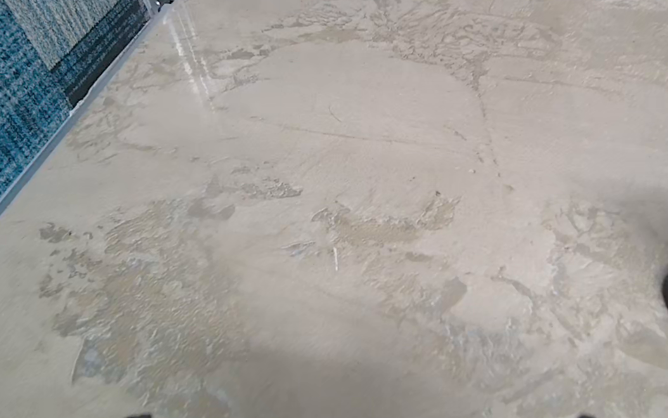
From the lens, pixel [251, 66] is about 30.4cm away.
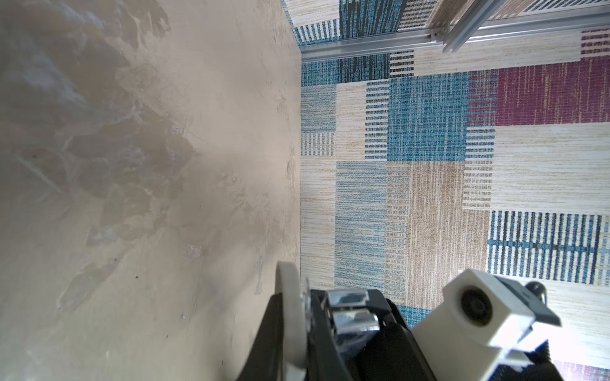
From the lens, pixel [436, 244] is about 59.2cm away.
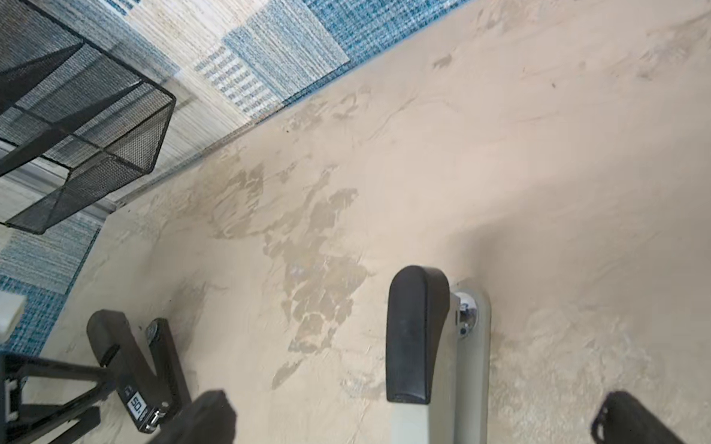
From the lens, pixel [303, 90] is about 59.2cm away.
